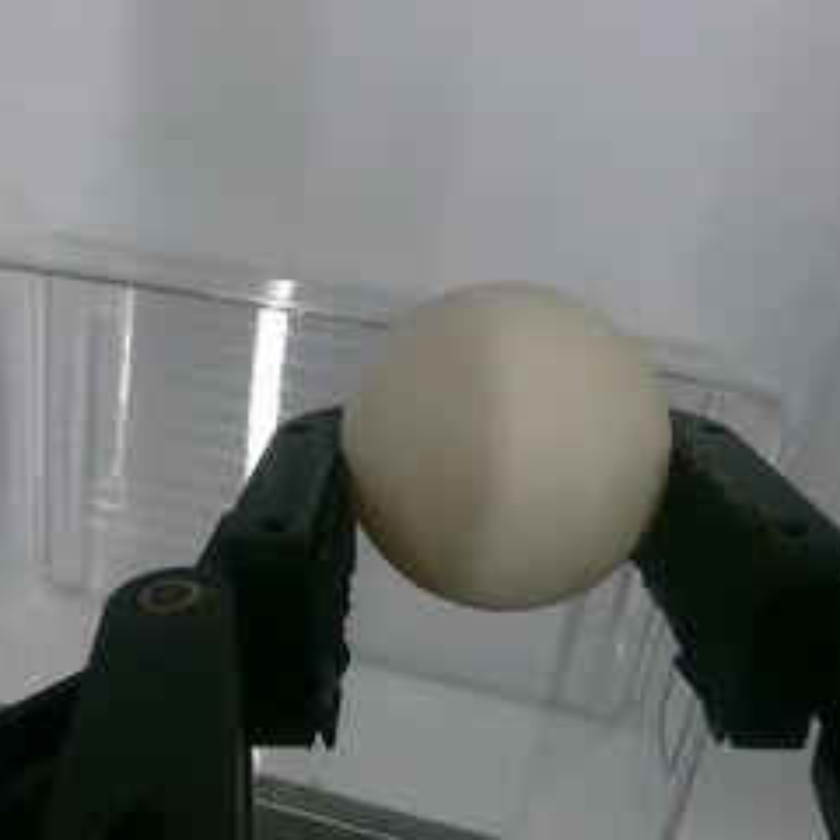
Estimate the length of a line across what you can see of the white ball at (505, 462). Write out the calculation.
Actual size ≈ 3.4 cm
Edges: (505, 285), (505, 610)
Apparent size = 610 − 285 = 325 px
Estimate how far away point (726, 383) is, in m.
0.248
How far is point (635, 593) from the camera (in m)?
0.277
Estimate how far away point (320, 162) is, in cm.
25.4
